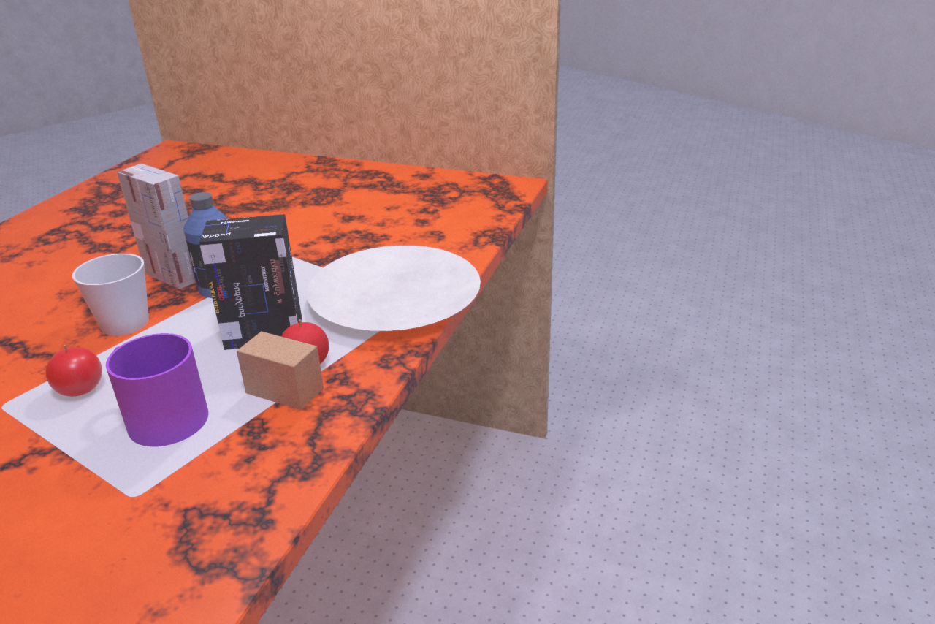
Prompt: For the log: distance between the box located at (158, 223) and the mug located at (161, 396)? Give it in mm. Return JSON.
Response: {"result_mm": 377}

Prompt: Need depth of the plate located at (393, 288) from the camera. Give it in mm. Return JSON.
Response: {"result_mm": 1141}

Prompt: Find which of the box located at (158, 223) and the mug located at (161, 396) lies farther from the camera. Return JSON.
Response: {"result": "box"}

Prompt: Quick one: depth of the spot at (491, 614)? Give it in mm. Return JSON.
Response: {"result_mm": 1420}

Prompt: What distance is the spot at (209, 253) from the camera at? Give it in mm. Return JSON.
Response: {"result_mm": 948}

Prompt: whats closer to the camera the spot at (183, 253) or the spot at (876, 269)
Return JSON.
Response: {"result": "spot at (183, 253)"}

